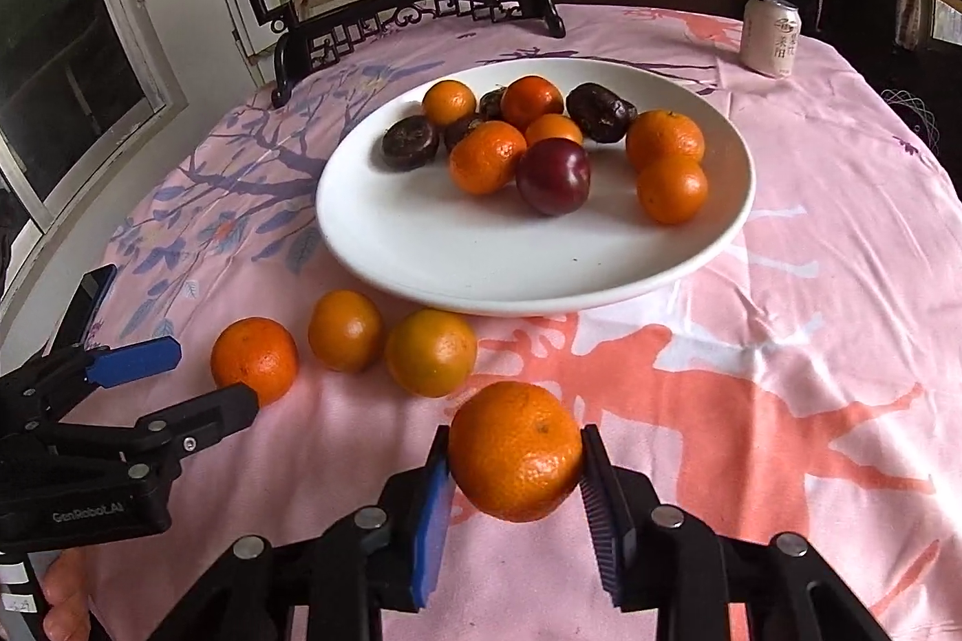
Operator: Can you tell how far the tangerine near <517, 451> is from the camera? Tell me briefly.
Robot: It's about 9.9 centimetres away.
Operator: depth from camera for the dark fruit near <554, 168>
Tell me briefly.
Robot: 19.4 centimetres, roughly.
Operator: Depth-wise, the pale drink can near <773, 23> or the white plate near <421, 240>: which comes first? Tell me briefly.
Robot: The nearer one is the white plate.
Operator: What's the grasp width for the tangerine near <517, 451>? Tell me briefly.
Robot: 3.4 centimetres or so.
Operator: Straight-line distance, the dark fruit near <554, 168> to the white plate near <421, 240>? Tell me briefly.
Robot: Close to 8.1 centimetres.
